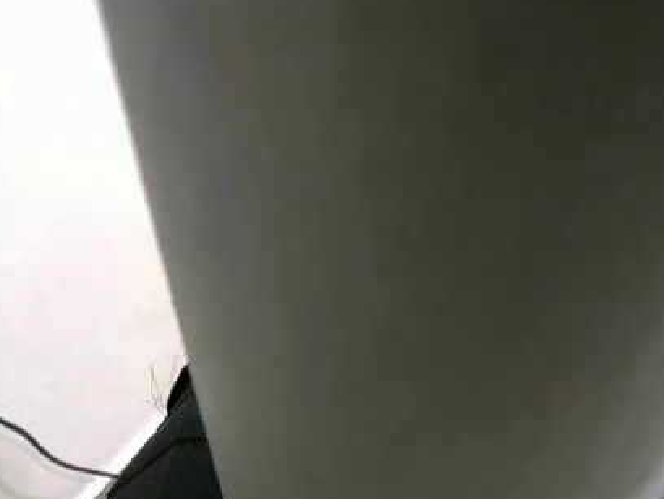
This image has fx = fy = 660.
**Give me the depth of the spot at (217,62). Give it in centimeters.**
5.4cm.

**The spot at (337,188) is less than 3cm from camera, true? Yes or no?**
No.

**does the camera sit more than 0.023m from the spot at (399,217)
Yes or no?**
Yes.

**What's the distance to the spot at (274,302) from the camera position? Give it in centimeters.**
5.7cm.

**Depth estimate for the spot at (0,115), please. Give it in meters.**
0.572m.

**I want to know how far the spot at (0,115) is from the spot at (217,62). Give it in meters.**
0.596m.

